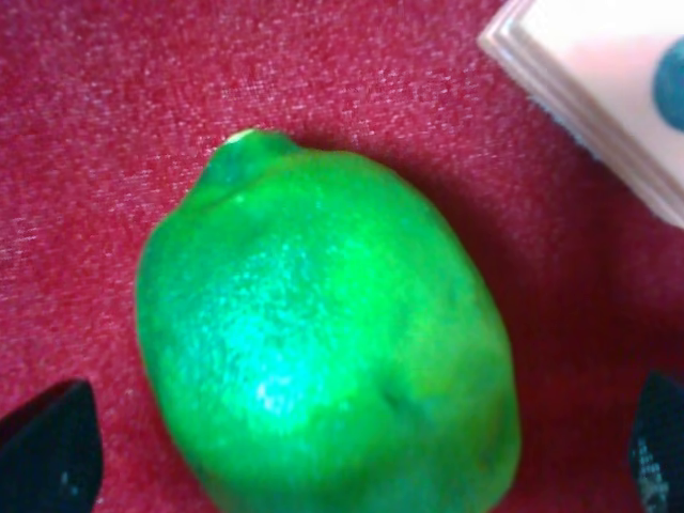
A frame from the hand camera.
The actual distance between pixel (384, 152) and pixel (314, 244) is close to 58mm.
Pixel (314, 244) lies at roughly 96mm from the camera.
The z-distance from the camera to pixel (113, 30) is 138mm.
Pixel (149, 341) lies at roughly 104mm from the camera.
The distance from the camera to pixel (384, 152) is 148mm.
